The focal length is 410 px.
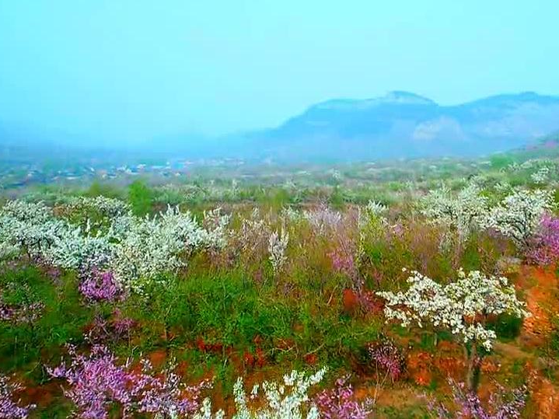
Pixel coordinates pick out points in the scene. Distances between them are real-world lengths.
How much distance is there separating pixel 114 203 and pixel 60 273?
495 inches

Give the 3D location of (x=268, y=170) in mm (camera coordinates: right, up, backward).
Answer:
(-1353, 5108, -53597)

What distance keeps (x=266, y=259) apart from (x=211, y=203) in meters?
19.4

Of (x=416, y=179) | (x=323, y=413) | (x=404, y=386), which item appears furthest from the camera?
(x=416, y=179)

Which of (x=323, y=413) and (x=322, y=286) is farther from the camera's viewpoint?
(x=322, y=286)

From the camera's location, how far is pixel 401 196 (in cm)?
2680

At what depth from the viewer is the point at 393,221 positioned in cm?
1547

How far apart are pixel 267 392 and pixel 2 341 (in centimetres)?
586

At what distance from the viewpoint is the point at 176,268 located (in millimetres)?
9134

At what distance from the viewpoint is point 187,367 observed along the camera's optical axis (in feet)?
25.1

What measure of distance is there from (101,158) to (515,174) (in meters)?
36.6

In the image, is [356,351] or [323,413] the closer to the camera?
[323,413]

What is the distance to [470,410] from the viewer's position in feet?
18.1

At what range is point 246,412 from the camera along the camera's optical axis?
4.52 meters

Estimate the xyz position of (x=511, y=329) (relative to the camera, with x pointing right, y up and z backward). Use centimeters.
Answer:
(476, -245, -795)

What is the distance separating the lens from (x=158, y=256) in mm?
8562

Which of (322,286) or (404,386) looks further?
(322,286)

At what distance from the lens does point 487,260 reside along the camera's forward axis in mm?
9565

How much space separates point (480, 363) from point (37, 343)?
8.19 meters

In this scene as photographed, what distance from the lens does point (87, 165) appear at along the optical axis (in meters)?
31.6

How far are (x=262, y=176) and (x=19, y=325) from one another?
129 feet

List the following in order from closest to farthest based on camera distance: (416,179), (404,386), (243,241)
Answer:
(404,386), (243,241), (416,179)

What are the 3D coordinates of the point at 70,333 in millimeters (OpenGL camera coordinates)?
(-3937, -2357, -8020)
